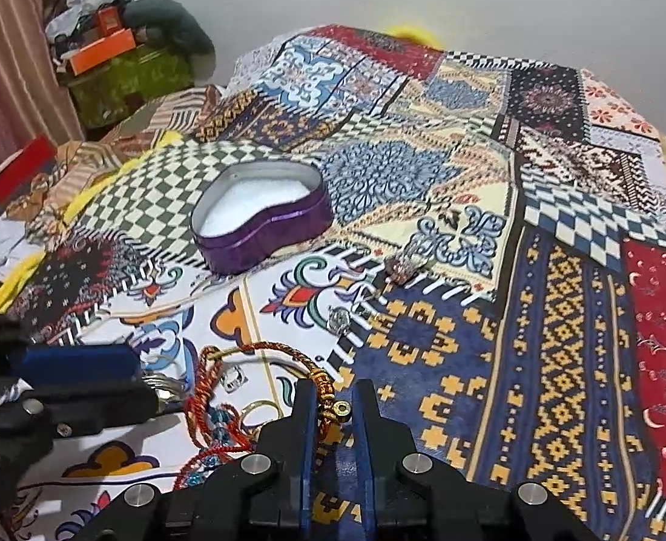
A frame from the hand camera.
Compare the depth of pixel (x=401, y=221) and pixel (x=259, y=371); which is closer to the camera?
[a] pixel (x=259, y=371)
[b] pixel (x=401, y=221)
[a] pixel (x=259, y=371)
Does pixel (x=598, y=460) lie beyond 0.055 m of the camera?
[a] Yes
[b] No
[a] Yes
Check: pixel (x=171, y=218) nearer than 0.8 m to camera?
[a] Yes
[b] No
[a] Yes
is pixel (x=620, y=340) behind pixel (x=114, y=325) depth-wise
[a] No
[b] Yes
[a] No
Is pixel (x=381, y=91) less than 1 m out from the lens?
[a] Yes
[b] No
[a] Yes
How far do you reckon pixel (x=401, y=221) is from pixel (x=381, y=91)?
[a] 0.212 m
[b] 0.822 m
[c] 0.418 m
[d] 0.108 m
[c] 0.418 m
